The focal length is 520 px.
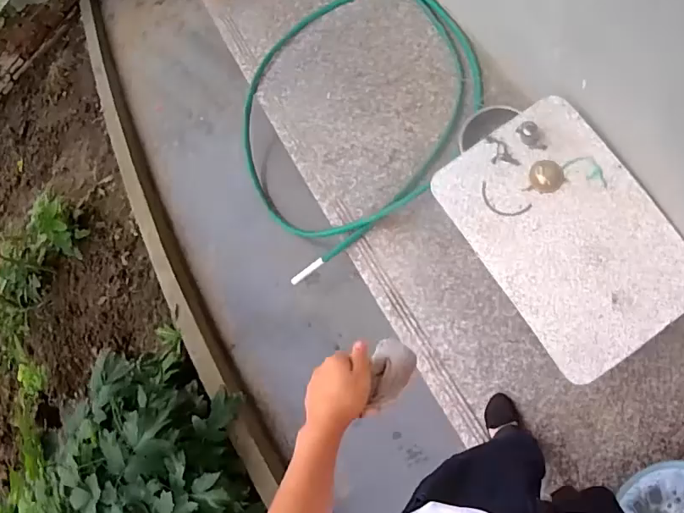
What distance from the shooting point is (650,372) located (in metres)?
1.220

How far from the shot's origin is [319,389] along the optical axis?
0.538 metres

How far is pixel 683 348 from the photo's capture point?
1.211 metres

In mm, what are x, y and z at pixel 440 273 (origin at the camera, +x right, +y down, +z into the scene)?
(285, 48, 1493)

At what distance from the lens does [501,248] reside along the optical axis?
1.141 m

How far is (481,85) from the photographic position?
5.207 ft

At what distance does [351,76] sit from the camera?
69.09 inches

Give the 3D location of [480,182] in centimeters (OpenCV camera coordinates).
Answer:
(31.6, -17.5, 117.6)

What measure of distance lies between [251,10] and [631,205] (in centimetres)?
168.5

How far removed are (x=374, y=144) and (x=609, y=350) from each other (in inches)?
38.33

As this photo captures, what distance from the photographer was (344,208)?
5.385ft

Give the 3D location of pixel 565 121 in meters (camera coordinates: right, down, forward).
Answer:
(0.511, -0.332, 1.121)

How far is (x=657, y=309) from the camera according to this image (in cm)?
97.1

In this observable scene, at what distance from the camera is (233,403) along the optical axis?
163.6cm
